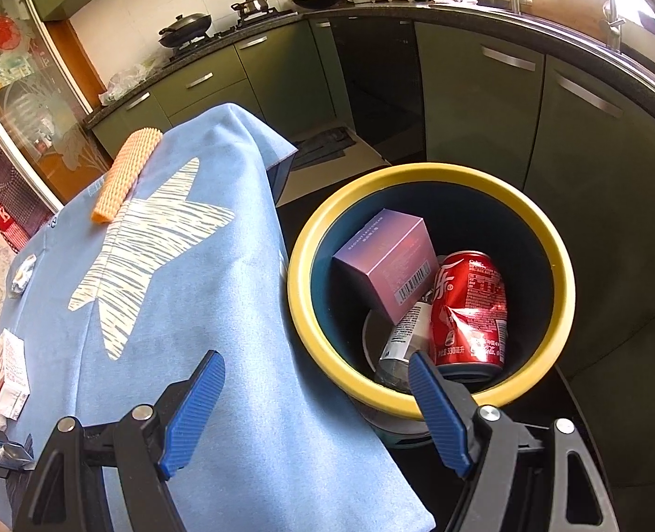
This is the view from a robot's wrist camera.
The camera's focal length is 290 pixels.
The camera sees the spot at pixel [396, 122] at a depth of 951 millimeters.
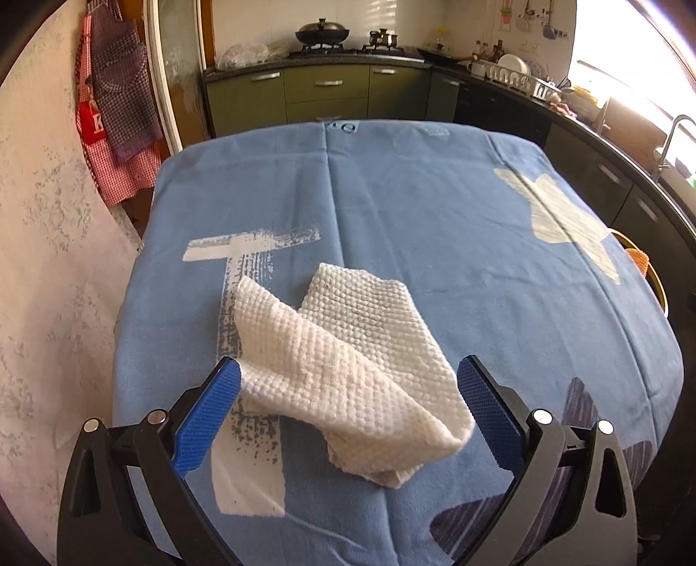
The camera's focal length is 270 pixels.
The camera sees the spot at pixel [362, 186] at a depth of 253 millimeters.
